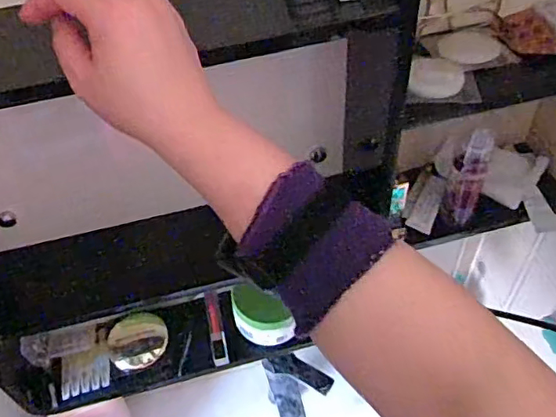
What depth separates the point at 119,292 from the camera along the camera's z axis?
0.738 m

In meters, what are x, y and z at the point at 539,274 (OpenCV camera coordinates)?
(0.339, 0.086, 0.735)

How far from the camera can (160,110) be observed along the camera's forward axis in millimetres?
331

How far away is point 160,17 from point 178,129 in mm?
67

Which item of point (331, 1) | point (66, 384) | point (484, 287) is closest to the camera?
point (331, 1)

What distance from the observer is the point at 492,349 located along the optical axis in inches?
12.06

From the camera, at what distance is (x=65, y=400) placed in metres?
0.702

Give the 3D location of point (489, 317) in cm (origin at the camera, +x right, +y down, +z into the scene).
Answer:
(12.1, 6.3, 32.4)

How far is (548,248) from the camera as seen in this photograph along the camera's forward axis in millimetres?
709

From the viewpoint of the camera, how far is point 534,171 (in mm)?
655

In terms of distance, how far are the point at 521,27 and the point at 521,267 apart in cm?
36.6

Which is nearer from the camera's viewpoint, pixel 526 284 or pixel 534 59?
pixel 534 59

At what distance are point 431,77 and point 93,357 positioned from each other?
1.744 ft

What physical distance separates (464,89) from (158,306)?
46.6 cm

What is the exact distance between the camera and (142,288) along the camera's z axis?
743mm

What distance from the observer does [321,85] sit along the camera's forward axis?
602mm

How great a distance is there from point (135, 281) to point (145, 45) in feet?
1.546

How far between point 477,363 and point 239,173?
0.543 feet

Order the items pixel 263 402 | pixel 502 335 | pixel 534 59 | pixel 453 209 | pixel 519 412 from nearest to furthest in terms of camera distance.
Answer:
1. pixel 519 412
2. pixel 502 335
3. pixel 534 59
4. pixel 453 209
5. pixel 263 402

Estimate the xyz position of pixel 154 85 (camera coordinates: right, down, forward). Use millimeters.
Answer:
(-71, -71, 328)

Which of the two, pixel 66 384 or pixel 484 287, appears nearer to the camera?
pixel 66 384

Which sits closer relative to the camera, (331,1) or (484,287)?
(331,1)

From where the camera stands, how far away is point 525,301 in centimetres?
77.2
